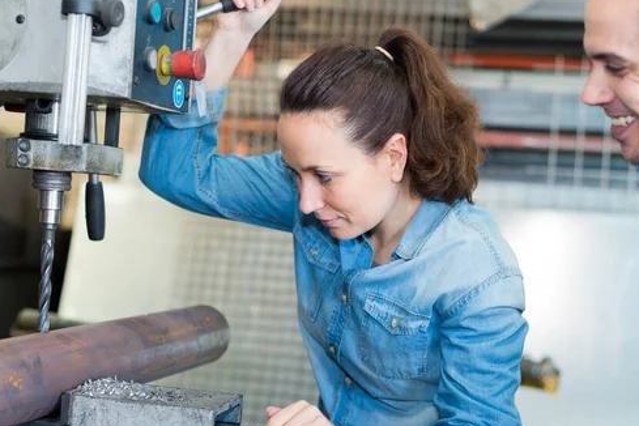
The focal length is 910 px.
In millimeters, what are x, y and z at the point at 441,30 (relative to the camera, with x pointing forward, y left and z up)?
(2637, -352, 527)

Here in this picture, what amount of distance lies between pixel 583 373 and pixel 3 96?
1.79 meters

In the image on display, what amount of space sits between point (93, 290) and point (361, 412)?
125cm

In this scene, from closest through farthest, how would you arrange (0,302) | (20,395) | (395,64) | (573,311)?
(20,395)
(395,64)
(0,302)
(573,311)

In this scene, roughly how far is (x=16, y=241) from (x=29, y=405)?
1.12 meters

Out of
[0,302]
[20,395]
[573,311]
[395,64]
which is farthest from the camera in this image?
[573,311]

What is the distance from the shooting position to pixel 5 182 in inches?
77.4

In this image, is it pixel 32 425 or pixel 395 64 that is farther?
pixel 395 64

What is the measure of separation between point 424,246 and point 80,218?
1.33 meters

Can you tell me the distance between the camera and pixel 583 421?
7.81 feet

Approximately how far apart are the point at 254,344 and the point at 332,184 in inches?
49.8

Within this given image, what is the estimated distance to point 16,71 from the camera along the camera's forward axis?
1.07 metres

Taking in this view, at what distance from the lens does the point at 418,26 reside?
263 centimetres

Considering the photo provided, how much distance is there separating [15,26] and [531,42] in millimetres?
2075

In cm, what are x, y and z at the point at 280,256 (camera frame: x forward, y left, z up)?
(253, 11, -12)

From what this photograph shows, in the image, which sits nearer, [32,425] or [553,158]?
[32,425]

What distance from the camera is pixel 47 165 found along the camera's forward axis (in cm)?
106

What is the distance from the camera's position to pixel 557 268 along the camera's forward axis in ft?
8.16

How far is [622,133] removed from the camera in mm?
1135

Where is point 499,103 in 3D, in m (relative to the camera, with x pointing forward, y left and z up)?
(2.75, -0.54, 0.33)

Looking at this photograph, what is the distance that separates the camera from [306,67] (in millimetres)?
1298

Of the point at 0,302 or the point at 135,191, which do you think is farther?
the point at 135,191

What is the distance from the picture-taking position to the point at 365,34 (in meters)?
2.62
